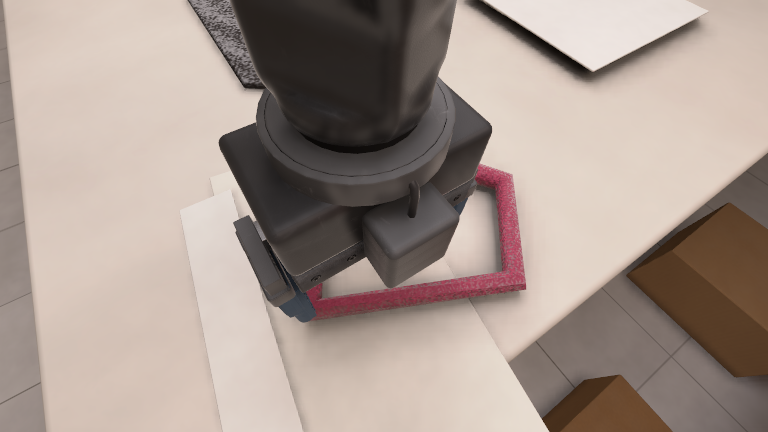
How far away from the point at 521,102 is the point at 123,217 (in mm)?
440

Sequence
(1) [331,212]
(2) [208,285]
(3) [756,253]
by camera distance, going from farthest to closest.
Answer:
1. (3) [756,253]
2. (2) [208,285]
3. (1) [331,212]

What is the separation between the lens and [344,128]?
0.09m

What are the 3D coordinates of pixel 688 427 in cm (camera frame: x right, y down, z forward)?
(79.8, 55.4, 85.2)

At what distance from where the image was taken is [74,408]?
22.4 centimetres

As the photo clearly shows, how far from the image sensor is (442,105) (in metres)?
0.11

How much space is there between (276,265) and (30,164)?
367mm

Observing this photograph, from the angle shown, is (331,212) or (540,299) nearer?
(331,212)

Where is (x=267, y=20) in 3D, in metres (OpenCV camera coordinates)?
(-0.028, -0.047, 0.078)

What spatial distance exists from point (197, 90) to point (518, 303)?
0.42 m

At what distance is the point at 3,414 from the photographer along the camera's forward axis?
33.22 inches

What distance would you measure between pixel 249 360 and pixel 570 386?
97.2 centimetres

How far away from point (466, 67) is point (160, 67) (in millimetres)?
394

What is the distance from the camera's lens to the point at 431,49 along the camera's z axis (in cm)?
8.6

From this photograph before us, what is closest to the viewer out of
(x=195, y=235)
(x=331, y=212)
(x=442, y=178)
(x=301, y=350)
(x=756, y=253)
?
(x=331, y=212)

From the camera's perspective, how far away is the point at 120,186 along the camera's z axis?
32.0cm

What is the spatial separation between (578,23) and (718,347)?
1.03 metres

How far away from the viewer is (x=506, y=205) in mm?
290

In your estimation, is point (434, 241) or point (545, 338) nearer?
point (434, 241)

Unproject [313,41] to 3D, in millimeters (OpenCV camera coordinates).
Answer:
(-16, -41, 76)

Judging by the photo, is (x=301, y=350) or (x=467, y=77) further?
(x=467, y=77)

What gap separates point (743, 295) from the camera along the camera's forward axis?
0.83 meters

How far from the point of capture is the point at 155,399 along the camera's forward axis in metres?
0.23
